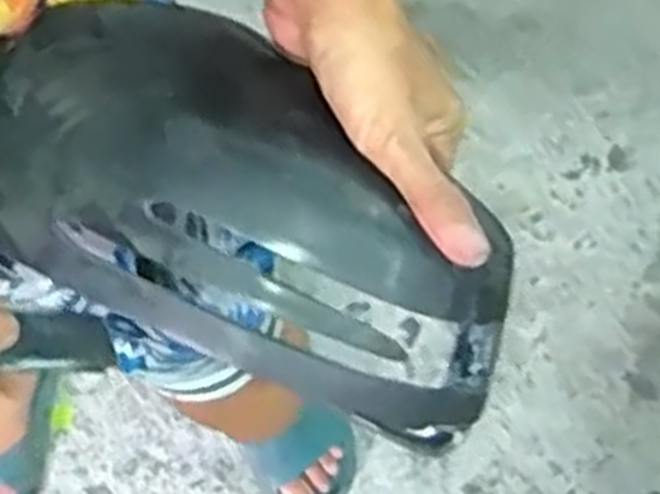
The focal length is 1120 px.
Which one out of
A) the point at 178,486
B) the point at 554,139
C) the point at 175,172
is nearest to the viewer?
the point at 175,172

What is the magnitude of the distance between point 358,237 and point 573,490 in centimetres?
89.0

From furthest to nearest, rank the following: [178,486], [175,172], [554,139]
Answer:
1. [554,139]
2. [178,486]
3. [175,172]

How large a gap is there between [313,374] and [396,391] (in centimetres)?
3.7

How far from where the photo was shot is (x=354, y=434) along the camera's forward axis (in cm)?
123.9

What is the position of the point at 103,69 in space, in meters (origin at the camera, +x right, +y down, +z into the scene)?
(-0.091, -0.072, 0.447)

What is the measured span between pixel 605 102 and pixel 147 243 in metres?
1.04

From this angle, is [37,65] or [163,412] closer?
[37,65]

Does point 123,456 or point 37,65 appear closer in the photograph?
point 37,65

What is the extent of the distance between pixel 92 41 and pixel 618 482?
974 mm

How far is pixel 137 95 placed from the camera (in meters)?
0.45

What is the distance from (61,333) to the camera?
40.8cm

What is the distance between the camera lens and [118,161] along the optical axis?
0.44 m

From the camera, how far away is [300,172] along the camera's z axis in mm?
452

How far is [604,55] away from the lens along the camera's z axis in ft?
4.61

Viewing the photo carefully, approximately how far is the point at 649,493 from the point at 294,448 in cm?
40.5

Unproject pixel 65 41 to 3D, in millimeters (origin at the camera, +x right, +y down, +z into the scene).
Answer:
(-108, -84, 449)

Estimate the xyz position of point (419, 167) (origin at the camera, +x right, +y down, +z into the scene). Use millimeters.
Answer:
(35, -32, 448)

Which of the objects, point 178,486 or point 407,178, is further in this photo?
point 178,486

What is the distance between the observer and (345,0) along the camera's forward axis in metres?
0.44

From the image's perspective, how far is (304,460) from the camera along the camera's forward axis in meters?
1.15

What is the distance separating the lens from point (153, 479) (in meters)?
1.22

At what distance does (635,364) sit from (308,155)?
3.058 feet
